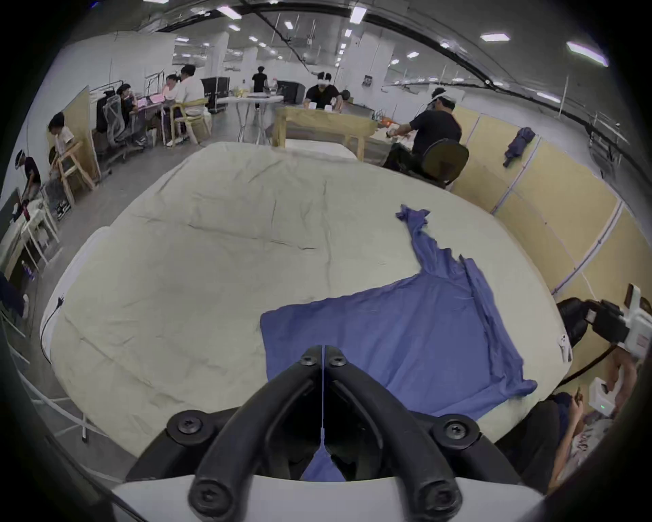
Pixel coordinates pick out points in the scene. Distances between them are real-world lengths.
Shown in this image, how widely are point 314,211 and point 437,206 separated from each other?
599 millimetres

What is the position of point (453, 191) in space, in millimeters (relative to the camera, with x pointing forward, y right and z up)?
(1991, 1606, 893)

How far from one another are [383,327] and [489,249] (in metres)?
0.699

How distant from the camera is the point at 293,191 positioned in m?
0.552

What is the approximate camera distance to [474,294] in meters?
0.420

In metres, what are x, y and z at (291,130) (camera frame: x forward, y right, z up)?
(1.508, -0.326, 1.217)

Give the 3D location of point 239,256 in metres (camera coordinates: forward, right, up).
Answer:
(0.353, -0.170, 0.012)

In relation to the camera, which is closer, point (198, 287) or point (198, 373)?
point (198, 373)

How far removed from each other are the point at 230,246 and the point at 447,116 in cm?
175.3

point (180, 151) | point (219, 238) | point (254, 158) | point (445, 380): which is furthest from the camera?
point (180, 151)

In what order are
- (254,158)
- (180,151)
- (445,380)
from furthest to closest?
(180,151) → (254,158) → (445,380)

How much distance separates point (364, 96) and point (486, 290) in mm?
6405

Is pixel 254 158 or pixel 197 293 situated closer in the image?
pixel 197 293

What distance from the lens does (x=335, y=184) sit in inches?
25.27

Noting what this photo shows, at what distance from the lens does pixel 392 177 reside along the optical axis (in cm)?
85.5

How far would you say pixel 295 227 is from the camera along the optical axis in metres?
0.442

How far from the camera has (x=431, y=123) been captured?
1132 mm

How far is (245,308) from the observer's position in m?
0.289

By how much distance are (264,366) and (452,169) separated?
1.744 m

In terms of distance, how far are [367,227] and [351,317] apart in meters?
0.270

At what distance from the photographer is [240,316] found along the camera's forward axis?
0.913ft

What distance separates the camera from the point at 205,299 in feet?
0.916

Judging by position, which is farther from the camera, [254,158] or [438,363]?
[254,158]
